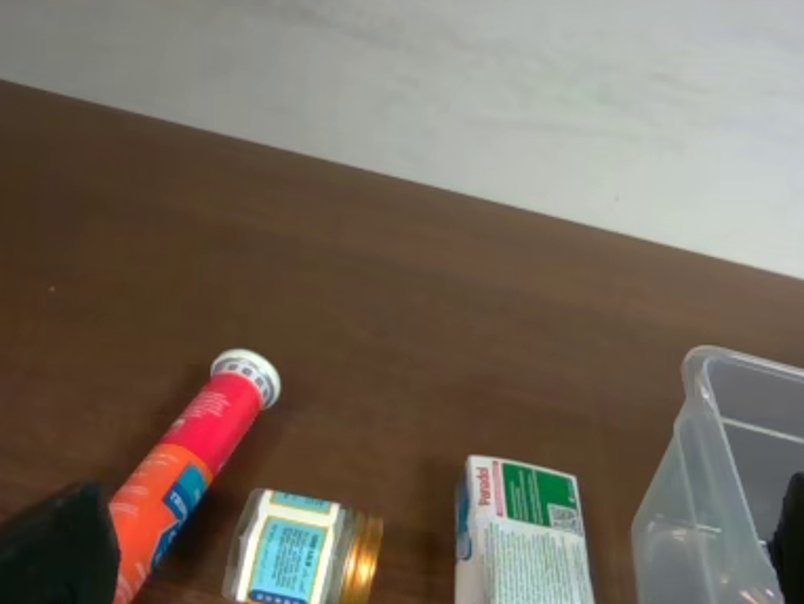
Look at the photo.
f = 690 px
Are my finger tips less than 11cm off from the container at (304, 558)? No
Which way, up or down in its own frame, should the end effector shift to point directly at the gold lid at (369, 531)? Down
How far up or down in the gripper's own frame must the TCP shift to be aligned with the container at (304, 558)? 12.0cm down
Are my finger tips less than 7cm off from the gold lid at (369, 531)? No
